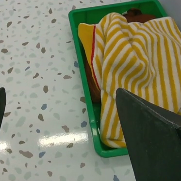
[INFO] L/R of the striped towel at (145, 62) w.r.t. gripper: right
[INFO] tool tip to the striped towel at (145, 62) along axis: 148 millimetres
